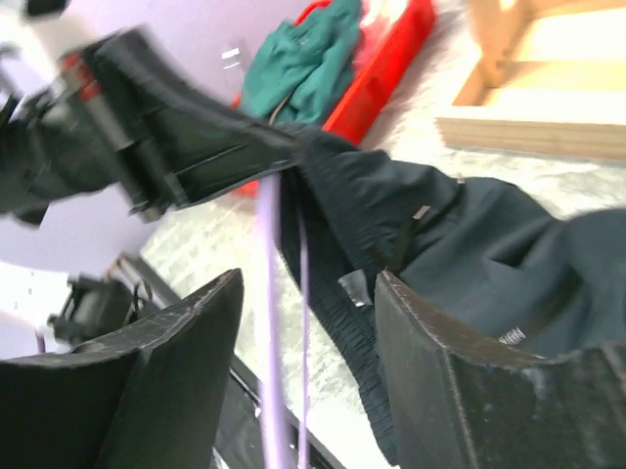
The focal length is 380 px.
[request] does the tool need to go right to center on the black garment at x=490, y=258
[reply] Yes
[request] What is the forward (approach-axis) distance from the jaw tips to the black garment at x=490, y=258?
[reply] Looks like 2.9 inches.
